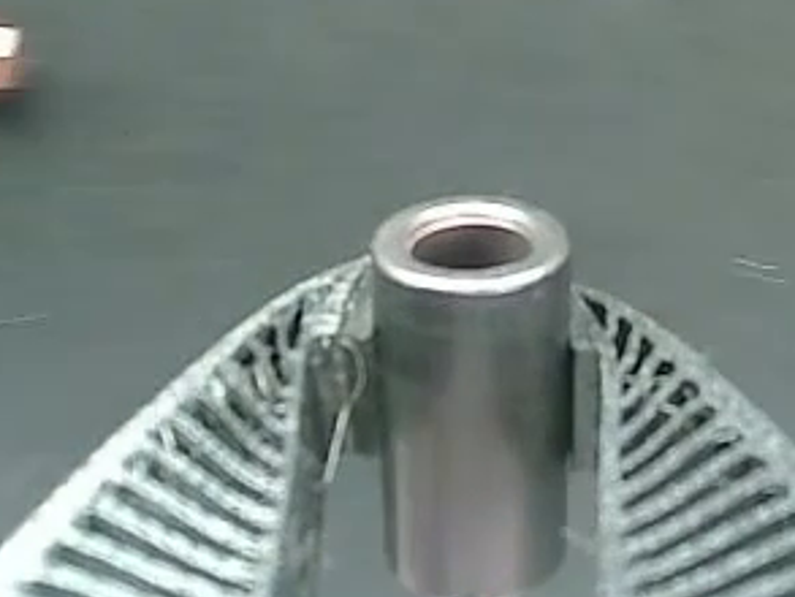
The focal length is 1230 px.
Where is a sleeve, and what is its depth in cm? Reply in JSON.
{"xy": [473, 432], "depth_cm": 11.9}
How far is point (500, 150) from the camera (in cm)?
29.0
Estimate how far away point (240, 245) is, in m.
0.285
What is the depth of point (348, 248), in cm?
28.6
